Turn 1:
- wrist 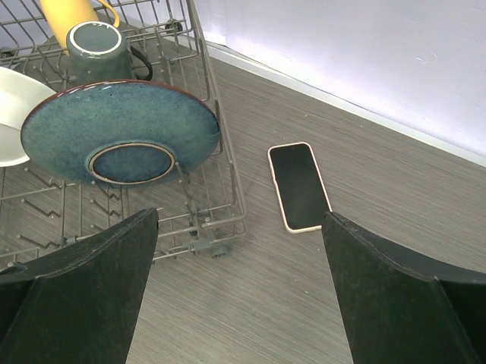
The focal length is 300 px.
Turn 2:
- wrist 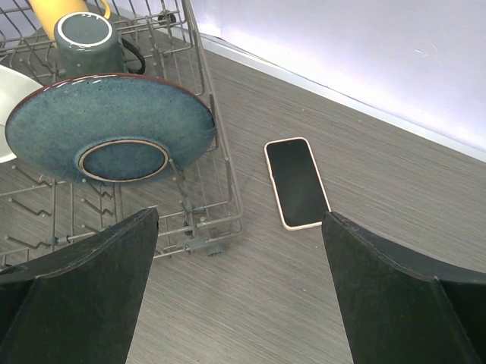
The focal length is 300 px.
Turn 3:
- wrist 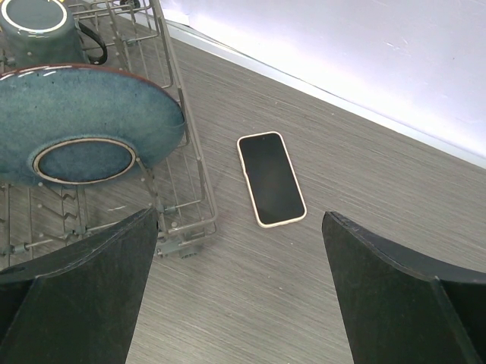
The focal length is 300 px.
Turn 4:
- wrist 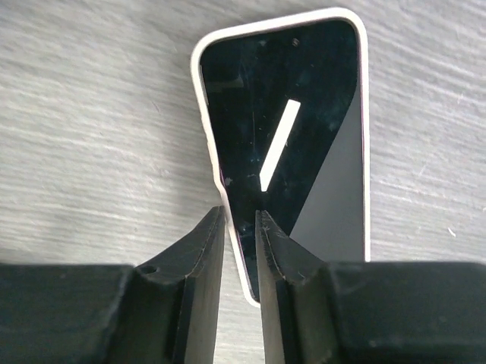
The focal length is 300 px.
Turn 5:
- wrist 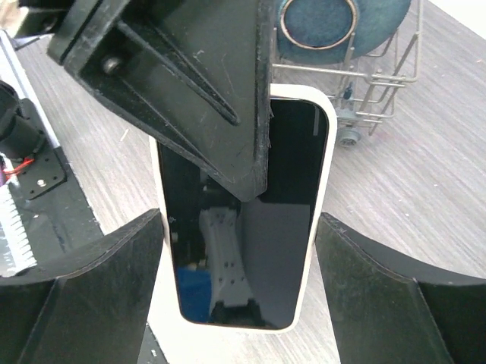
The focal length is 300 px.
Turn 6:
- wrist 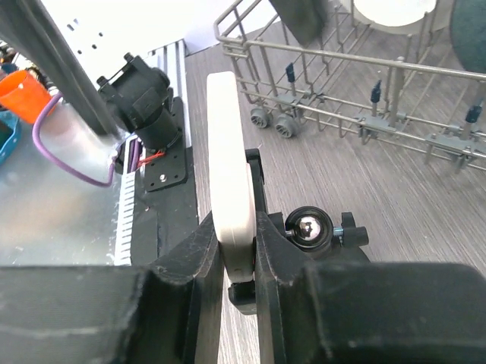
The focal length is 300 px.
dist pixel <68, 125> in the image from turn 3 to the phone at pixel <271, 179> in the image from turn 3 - 28.6 cm
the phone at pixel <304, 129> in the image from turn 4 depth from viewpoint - 14.5 cm
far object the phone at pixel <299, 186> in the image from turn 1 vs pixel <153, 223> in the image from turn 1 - the phone at pixel <299, 186> in the image from turn 1
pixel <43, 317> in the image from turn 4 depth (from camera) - 3.0 cm
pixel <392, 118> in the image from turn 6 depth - 28.8 cm
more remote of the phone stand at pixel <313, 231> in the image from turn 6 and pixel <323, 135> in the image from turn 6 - pixel <323, 135> in the image from turn 6
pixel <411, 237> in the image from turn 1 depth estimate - 44.7 cm
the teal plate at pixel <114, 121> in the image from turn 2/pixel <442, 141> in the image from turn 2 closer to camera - the teal plate at pixel <114, 121> in the image from turn 2
